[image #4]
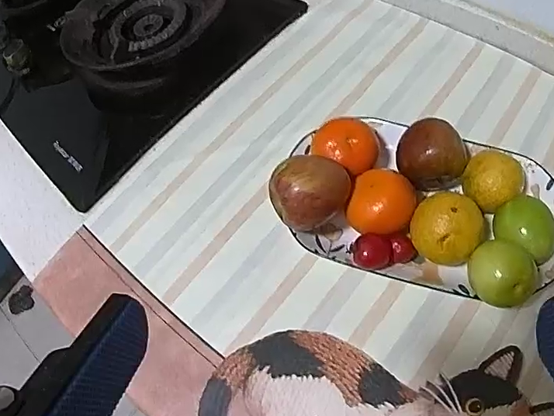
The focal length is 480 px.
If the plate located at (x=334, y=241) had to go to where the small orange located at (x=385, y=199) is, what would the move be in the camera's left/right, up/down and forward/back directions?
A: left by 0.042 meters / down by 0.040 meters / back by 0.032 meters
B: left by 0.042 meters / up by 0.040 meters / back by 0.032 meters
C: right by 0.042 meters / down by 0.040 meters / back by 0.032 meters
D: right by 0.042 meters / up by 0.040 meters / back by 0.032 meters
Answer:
D: right by 0.042 meters / up by 0.040 meters / back by 0.032 meters
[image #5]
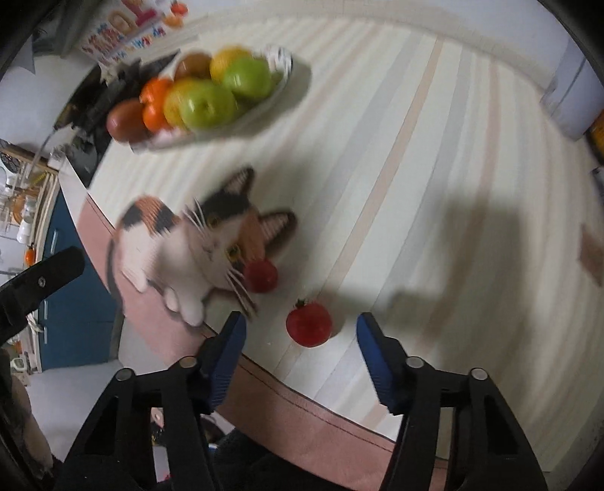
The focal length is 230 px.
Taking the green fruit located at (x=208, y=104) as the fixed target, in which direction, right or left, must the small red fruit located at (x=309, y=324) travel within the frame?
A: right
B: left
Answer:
B: left
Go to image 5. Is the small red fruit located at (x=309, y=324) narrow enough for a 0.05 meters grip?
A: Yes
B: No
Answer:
A: Yes
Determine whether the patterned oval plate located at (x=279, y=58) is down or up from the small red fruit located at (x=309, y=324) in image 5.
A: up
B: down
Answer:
A: up
